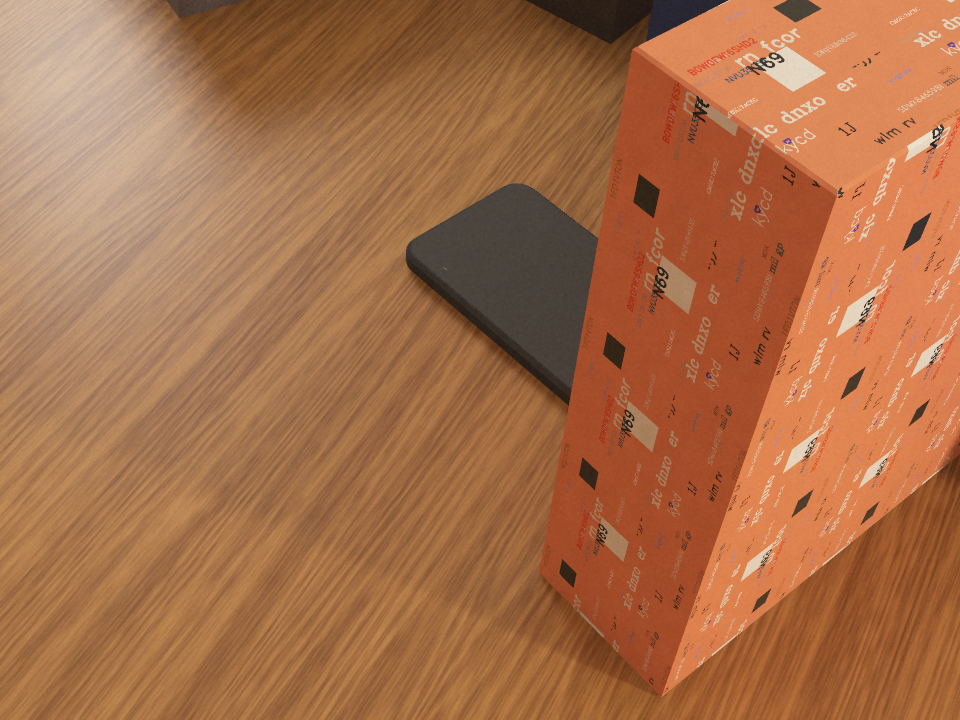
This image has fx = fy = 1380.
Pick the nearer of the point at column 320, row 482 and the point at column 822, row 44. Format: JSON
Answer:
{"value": "point at column 822, row 44"}
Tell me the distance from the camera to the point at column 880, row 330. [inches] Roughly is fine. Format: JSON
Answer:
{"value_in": 14}
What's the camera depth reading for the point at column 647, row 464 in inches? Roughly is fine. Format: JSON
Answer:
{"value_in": 15}
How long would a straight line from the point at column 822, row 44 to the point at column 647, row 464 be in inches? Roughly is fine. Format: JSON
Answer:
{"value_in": 5}
